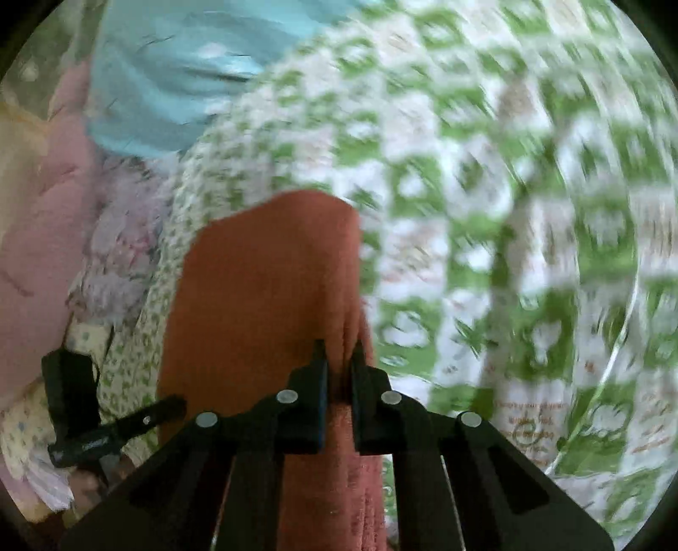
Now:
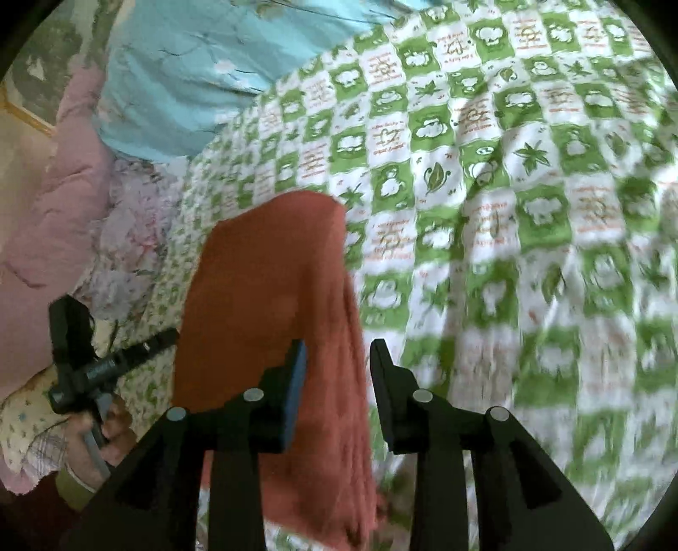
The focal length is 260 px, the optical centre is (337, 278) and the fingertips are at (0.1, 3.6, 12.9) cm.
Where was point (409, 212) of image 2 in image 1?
[438, 222]
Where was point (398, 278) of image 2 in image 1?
[423, 308]
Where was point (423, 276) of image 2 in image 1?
[456, 308]
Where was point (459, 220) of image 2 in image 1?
[503, 235]
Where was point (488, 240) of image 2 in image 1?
[541, 263]
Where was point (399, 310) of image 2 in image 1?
[425, 350]
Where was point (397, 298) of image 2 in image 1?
[423, 334]
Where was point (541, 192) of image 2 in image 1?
[604, 203]
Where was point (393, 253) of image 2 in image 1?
[417, 274]
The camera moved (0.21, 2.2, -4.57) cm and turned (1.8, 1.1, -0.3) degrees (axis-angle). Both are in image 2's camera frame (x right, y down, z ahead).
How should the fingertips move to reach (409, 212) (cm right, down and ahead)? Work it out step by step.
Same point in image 1: (438, 222)
Lens distortion: too large to triangulate
Depth by eye ≈ 19.3 cm
Right of the camera ≈ 5.6 cm
Down from the camera ≈ -5.1 cm
From the fingertips = (right, down, depth) - fingertips = (5.6, -5.1, 19.3) - (0.1, 3.6, 12.9) = (5.5, -8.7, 6.4) cm
Is that point where the fingertips would close? no
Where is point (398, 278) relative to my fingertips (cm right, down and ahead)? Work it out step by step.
Same point in image 1: (423, 308)
Lens distortion: small
With the camera's turn undone = (423, 308) rotated by (-1.8, -1.1, 0.3) degrees = (418, 317)
Parallax in y = 317 - 278 = 39 px
Pixels from centre = 317 - 278 = 39 px
Depth = (focal length * move down - pixels from centre * move ahead) / parallax = (260 * 2.2 - 39 * (-4.57)) / 39 = (572 - (-178.23)) / 39 = 750.23 / 39 = 19.2 cm
Right of the camera = (x - centre x) * depth / focal length = (398 - 337) * 19.2 / 260 = 4.5 cm
Down from the camera = (y - centre y) * depth / focal length = (278 - 278) * 19.2 / 260 = 0.0 cm
From the fingertips = (right, down, depth) - fingertips = (4.5, 0.0, 19.2) - (0.1, 3.6, 12.9) = (4.4, -3.6, 6.3) cm
Is that point where the fingertips would close? no
